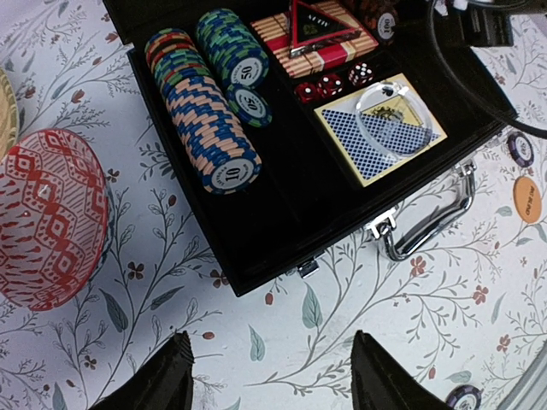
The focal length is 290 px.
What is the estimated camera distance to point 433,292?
0.196m

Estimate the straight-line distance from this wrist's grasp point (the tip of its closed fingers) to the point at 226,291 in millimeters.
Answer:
102

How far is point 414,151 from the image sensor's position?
189 millimetres

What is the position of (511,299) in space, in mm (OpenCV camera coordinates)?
(224, 91, 196)

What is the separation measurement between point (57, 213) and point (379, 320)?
0.255 meters

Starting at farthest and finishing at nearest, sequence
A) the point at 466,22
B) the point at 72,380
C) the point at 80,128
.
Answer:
the point at 80,128
the point at 72,380
the point at 466,22

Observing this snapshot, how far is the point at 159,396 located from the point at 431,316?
20.4cm

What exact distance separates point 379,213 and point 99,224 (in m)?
0.190

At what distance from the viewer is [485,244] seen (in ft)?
0.677

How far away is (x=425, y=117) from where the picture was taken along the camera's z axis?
7.71 inches

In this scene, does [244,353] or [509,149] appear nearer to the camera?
[244,353]

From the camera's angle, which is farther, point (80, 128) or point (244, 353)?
point (80, 128)

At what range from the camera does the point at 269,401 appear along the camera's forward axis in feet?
0.570

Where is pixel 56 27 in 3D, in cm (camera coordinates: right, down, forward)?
(-25.5, -20.7, 23.9)

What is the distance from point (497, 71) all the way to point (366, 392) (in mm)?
373

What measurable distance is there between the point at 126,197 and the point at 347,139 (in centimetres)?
16.6

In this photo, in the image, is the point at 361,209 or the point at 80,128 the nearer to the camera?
the point at 361,209

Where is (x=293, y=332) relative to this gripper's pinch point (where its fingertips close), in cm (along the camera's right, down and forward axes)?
(1.5, 3.8, 9.2)

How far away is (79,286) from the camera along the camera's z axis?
0.439 ft

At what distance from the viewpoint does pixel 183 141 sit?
0.573 feet

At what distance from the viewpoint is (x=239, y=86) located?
197mm

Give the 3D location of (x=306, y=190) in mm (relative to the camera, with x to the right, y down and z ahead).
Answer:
(24, -7, 195)

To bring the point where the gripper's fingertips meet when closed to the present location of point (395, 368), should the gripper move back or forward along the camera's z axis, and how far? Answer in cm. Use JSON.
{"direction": "back", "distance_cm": 2.8}

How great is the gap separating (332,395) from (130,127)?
258mm

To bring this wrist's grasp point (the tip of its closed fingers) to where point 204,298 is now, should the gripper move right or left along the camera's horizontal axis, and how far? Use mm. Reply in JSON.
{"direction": "left", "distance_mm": 46}

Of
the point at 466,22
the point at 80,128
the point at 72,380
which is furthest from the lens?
the point at 80,128

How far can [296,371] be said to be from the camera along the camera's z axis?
0.590 feet
